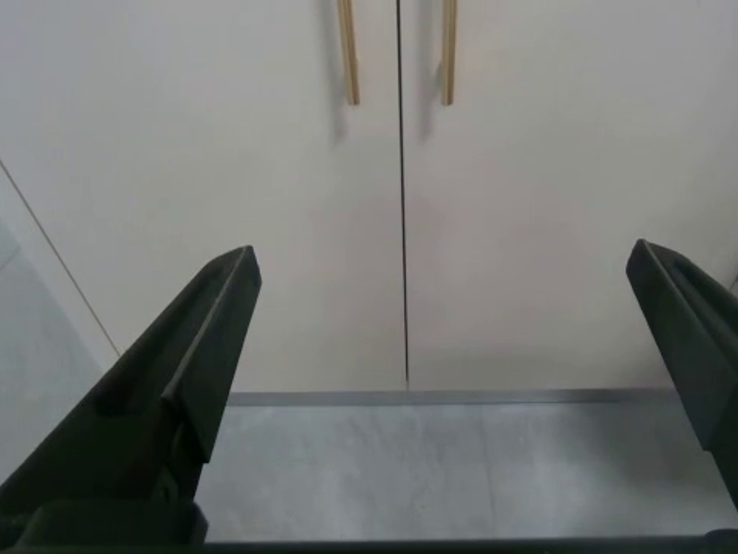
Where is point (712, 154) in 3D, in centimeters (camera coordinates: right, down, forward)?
(34.7, -12.4, 47.4)

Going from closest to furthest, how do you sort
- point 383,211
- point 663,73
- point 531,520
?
1. point 663,73
2. point 383,211
3. point 531,520

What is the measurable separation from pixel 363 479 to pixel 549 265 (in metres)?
0.45

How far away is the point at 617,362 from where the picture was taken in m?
0.70

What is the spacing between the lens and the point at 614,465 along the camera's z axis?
0.76m

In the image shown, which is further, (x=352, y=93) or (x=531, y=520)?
(x=531, y=520)

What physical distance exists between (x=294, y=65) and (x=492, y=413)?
649 mm

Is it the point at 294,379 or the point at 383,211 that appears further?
the point at 294,379

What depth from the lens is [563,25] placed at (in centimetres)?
40.5

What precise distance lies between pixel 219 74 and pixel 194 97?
0.03 m

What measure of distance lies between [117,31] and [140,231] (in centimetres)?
21.3

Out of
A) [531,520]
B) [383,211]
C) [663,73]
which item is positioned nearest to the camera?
[663,73]

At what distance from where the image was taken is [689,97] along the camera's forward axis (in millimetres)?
439

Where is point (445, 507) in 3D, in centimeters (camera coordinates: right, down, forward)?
(11.5, 34.9, 74.2)

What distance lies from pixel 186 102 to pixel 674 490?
2.776ft

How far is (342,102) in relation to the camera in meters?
0.46

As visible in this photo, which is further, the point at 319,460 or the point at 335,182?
the point at 319,460

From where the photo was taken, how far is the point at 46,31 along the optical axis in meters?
0.43

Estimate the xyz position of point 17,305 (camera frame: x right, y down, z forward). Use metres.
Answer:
(-0.393, 0.032, 0.585)

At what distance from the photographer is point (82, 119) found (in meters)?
0.48

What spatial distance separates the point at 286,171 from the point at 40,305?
1.160 ft

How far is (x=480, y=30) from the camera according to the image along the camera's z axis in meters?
0.41

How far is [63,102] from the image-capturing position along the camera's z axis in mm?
470
